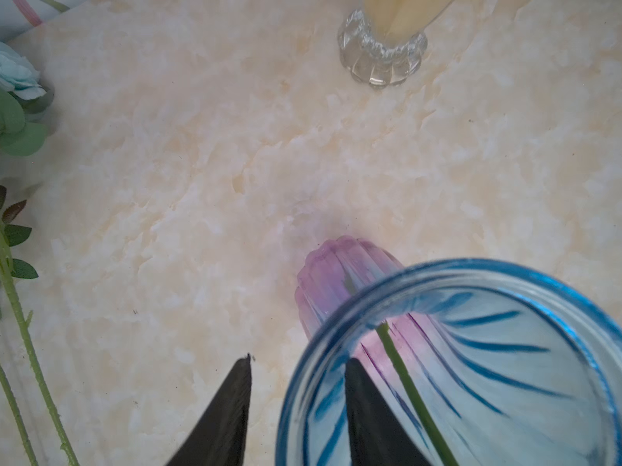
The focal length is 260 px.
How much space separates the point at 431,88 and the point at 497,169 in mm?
107

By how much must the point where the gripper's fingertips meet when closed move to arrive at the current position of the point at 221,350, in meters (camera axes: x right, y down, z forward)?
(-0.095, 0.072, 0.189)

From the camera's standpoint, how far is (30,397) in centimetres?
28.3

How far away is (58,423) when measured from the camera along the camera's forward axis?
28.1cm

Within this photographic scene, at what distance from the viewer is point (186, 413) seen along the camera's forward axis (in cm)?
28.5

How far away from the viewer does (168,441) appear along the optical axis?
0.28 metres

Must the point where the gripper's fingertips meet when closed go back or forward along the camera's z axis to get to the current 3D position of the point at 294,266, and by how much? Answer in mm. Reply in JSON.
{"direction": "forward", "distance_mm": 188}

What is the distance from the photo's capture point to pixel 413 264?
287 millimetres

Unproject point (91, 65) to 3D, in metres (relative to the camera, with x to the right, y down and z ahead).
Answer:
(-0.249, -0.178, 0.279)

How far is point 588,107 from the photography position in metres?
0.29

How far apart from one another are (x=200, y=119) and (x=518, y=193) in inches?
13.81

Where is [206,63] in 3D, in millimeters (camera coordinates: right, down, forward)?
(-116, -176, 281)

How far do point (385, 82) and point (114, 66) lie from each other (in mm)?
301

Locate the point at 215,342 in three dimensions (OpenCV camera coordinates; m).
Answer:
(-0.105, 0.113, 0.285)

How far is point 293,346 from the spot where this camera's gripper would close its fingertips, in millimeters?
201

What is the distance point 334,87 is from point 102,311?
346 millimetres

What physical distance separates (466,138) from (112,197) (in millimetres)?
393

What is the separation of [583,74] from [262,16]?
34.9 centimetres

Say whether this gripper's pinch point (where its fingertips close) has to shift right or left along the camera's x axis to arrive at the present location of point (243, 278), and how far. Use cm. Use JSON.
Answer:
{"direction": "left", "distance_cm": 7.0}

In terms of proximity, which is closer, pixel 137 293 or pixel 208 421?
pixel 208 421

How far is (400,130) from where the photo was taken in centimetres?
28.4

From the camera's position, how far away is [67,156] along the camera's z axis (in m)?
0.28

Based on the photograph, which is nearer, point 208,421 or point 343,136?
point 208,421

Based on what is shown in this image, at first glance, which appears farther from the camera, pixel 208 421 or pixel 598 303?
pixel 598 303

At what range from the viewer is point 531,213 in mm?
288
